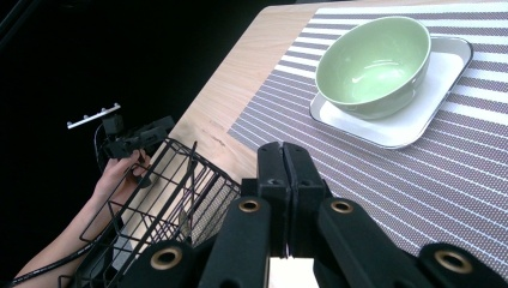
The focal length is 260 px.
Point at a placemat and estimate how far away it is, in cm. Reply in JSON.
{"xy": [429, 186], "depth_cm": 25.2}
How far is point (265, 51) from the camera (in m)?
0.54
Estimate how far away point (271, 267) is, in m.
0.31
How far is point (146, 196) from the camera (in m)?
0.55
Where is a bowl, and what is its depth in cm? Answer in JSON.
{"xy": [373, 65], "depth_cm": 33.2}
